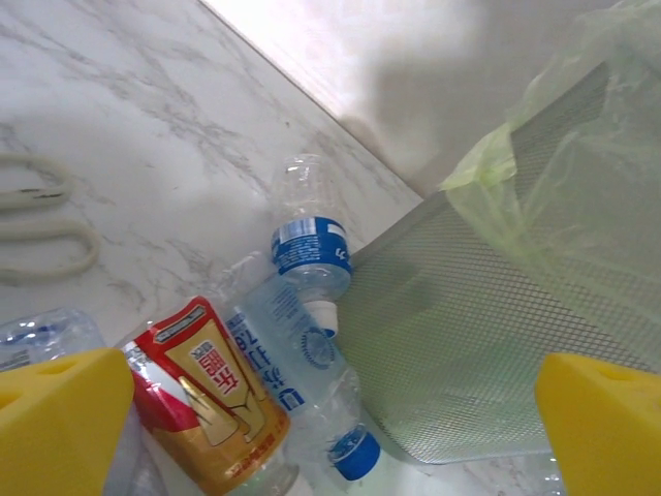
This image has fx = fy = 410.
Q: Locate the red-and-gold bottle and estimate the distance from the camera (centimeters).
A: column 212, row 403, 19.8 centimeters
